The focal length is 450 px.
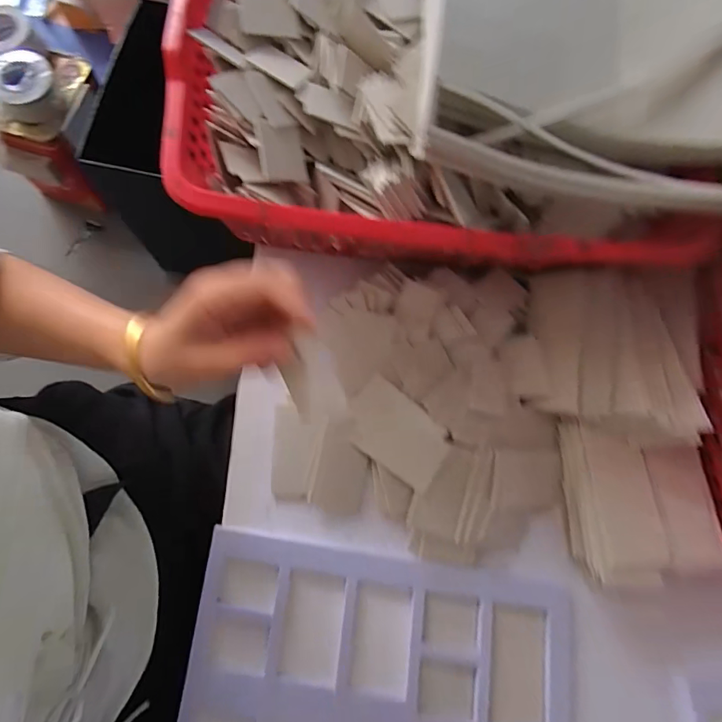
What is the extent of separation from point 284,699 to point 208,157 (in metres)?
0.506

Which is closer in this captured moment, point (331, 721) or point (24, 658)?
point (24, 658)

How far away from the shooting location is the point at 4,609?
0.231m

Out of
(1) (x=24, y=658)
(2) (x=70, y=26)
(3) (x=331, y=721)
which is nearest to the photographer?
(1) (x=24, y=658)

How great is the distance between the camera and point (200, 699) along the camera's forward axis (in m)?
0.440

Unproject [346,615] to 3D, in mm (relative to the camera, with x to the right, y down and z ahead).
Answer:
(-20, 234, 465)

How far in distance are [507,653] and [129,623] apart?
1.130 feet

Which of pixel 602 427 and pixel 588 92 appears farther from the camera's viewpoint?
pixel 602 427

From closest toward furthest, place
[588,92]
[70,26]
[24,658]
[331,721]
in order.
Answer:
[24,658]
[588,92]
[331,721]
[70,26]

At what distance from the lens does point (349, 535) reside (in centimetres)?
47.7

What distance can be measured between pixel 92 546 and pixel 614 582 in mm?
459

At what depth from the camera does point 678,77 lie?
0.372 meters

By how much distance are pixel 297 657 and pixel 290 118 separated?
493 millimetres

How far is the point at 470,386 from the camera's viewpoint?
0.471 meters

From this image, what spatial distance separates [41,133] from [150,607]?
3.327 ft

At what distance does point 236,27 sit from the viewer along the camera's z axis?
0.372 metres

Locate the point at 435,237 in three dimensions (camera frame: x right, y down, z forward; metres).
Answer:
(0.056, -0.101, 0.360)

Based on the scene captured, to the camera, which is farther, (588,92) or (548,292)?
(548,292)

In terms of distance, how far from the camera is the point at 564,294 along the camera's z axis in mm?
490

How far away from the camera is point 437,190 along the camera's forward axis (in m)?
0.379

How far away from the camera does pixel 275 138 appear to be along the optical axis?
37.8cm

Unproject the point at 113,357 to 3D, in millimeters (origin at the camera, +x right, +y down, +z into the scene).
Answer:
(-171, -4, 294)

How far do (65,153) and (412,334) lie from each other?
0.973 meters
